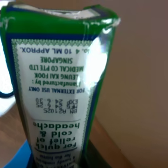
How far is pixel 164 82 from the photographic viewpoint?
0.878ft

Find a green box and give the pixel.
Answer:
(57, 80)

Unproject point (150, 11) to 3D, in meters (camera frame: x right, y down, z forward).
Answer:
(0.077, -0.086, 0.193)

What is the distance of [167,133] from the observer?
38.1 centimetres

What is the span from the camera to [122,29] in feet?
0.72

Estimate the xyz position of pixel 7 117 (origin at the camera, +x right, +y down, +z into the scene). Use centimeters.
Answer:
(-12.2, 5.4, 22.6)

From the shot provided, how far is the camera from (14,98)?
169mm

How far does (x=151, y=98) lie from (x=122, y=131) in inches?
7.37

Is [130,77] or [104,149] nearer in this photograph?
[130,77]

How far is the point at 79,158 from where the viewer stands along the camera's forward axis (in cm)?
6.3

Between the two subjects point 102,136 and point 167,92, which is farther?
point 102,136

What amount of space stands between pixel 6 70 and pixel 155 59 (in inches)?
8.19

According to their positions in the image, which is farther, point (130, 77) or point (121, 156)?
point (121, 156)

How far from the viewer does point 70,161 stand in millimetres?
59

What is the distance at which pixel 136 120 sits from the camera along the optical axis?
1.263ft

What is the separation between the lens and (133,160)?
60.4 centimetres

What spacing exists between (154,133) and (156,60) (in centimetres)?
23.4

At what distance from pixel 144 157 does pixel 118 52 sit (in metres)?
0.44
